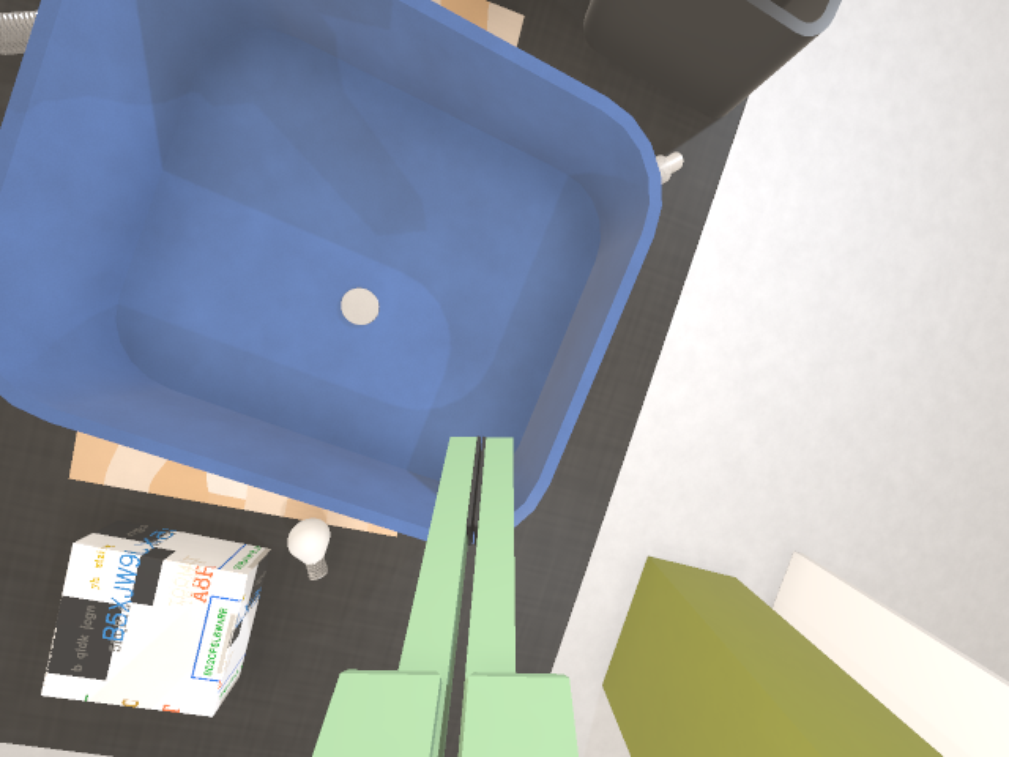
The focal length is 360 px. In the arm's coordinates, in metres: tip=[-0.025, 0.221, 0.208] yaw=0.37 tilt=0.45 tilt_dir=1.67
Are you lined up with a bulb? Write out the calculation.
Bulb: at (311, 546)
Where the gripper would land: (473, 402)
Offset right in the picture ~ -0.106 m
Offset up in the picture ~ -0.090 m
Picture right, in the arm's axes = (cos(yaw), sin(yaw)) = (cos(0.37), sin(0.37)) = (0.932, 0.362)
Picture up, in the arm's axes = (-sin(yaw), cos(yaw)) = (-0.362, 0.932)
Move = offset right * picture right + offset up * picture up = -0.106 * (0.932, 0.362) + (-0.090) * (-0.362, 0.932) = (-0.066, -0.122) m
New position = tip + move = (-0.025, 0.221) + (-0.066, -0.122) = (-0.091, 0.099) m
Length of the move = sqrt((-0.066)**2 + (-0.122)**2) = 0.139 m
Lined up (within 0.02 m)? 0.139 >= 0.02, so no
